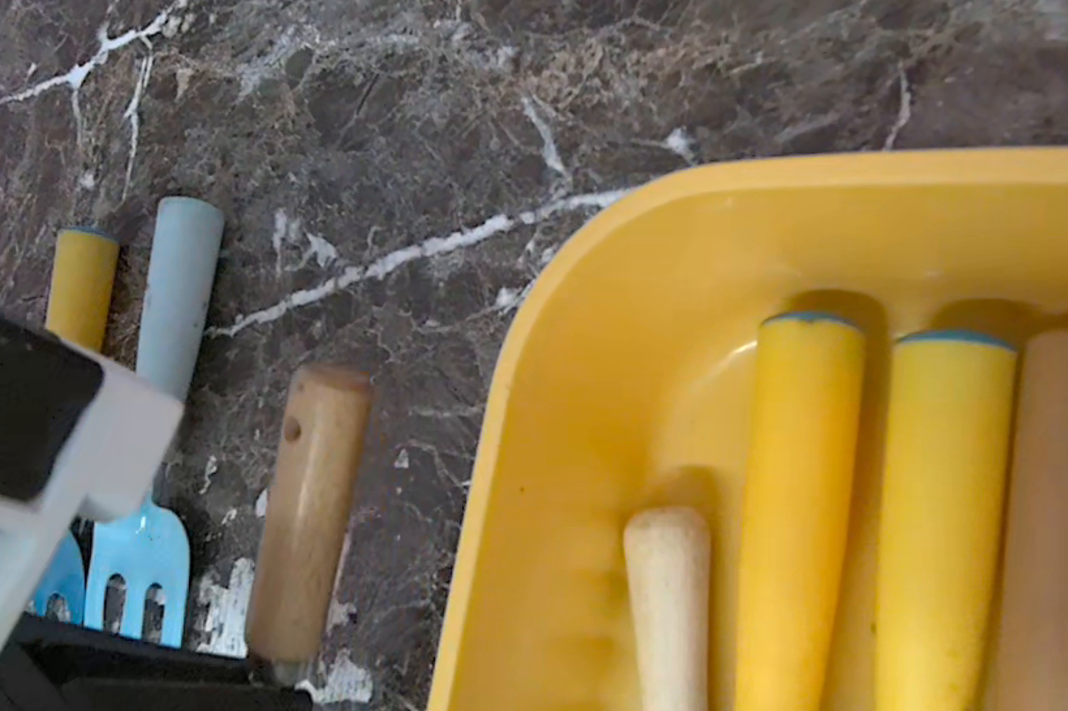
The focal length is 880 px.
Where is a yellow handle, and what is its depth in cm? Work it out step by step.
Location: (810, 350)
Endpoints: (740, 556), (841, 566)
Apparent size = √((841 − 740)² + (566 − 556)²) = 101 px
True size ≈ 2.2 cm
Distance from the camera = focal length × true size / apparent size = 880 × 2.2 / 101 = 19.2 cm
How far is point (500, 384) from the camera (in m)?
0.19
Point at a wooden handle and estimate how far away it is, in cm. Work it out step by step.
Location: (332, 395)
Endpoints: (278, 664), (334, 366)
Apparent size = √((334 − 278)² + (664 − 366)²) = 303 px
True size ≈ 8.2 cm
Distance from the camera = focal length × true size / apparent size = 880 × 8.2 / 303 = 23.8 cm
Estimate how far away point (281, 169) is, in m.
0.36
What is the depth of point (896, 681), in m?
0.18
